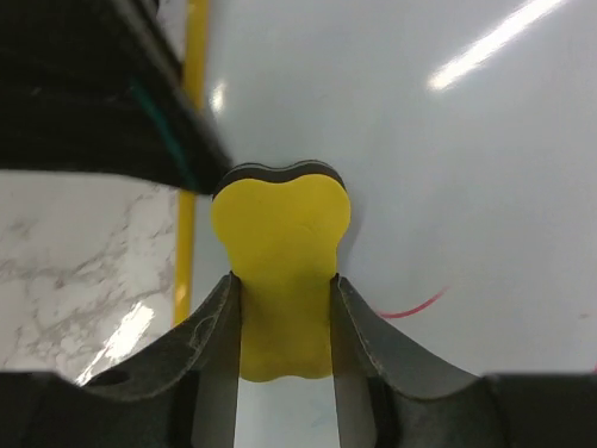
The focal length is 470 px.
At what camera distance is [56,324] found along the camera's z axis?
0.799ft

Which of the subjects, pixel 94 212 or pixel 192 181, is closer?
pixel 192 181

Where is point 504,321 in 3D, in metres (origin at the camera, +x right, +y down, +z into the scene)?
(0.074, 0.035, 0.168)

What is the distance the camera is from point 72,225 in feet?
0.84

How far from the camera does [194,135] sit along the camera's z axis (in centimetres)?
13.0

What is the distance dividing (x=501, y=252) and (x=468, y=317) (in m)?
0.03

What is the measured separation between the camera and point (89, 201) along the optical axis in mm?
262

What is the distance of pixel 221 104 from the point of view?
13.7cm

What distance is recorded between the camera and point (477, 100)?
0.14 metres

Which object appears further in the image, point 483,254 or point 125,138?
point 483,254

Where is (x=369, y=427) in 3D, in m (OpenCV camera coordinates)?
(0.010, 0.030, 0.068)

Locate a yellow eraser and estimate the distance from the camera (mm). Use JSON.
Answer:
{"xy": [280, 256], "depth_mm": 136}

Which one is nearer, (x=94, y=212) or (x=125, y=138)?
(x=125, y=138)

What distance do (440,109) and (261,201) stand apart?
63mm

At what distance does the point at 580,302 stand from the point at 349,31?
0.403 feet

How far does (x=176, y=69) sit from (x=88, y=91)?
0.03 m

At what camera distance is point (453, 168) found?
0.491 feet

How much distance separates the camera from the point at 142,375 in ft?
0.24
